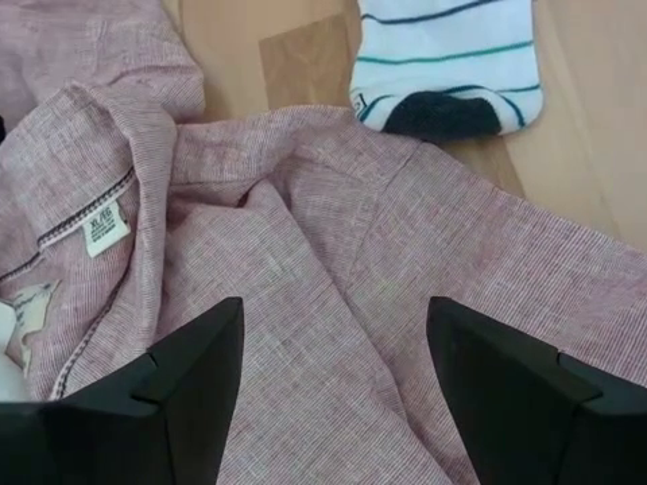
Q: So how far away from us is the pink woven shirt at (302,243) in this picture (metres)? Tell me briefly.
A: 0.175 meters.
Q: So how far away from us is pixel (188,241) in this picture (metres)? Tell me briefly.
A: 0.170 meters.
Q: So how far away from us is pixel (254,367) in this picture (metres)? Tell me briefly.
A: 0.155 meters.
